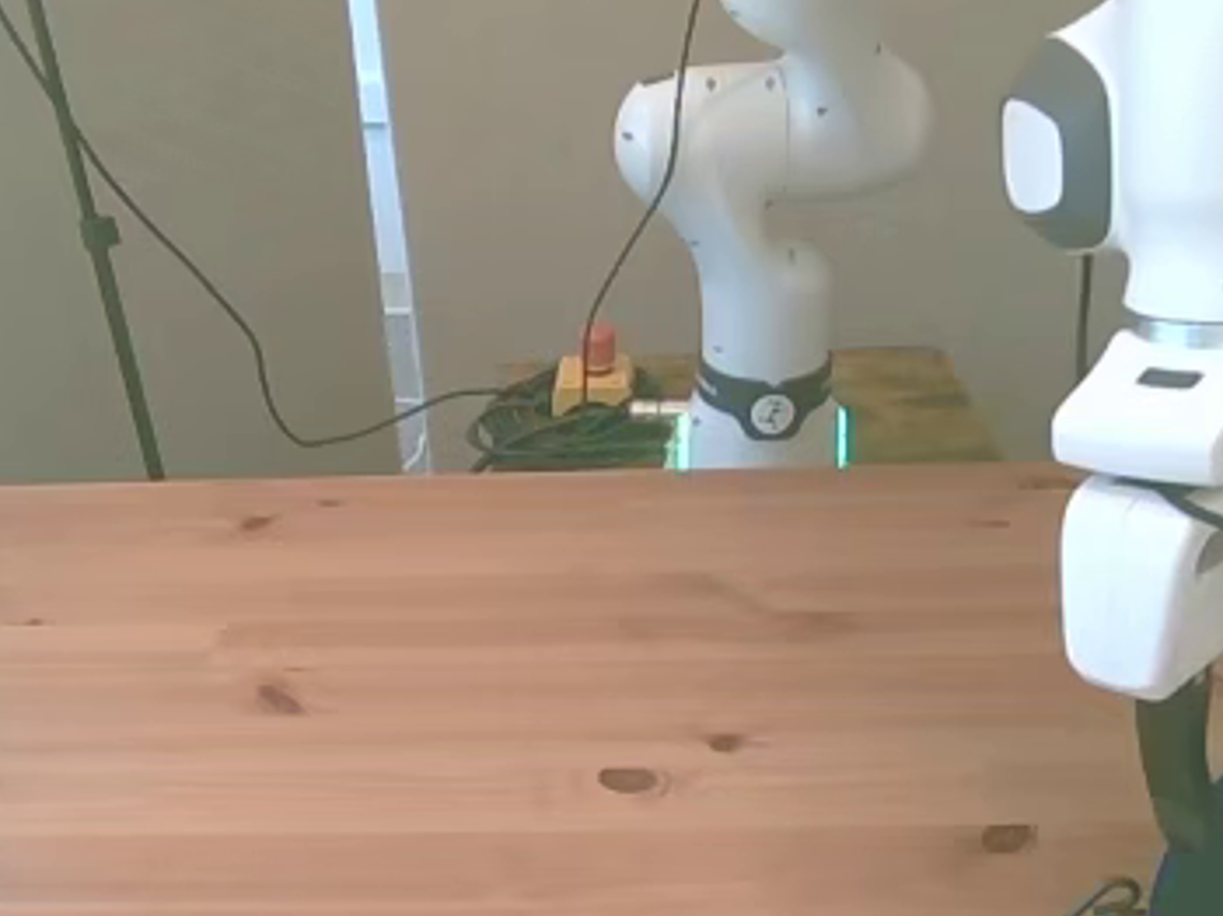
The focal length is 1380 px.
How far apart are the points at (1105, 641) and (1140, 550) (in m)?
0.037
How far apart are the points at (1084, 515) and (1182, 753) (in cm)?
11.6
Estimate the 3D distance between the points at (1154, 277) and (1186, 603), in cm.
11.7
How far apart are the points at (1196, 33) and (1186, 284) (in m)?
0.083
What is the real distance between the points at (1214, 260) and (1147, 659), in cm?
13.9
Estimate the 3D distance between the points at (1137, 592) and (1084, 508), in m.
0.035
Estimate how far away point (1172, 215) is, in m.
0.478
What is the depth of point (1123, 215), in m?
0.513
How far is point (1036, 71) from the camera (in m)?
0.541
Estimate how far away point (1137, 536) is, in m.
0.474
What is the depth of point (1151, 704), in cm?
53.5
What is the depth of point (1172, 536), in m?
0.465
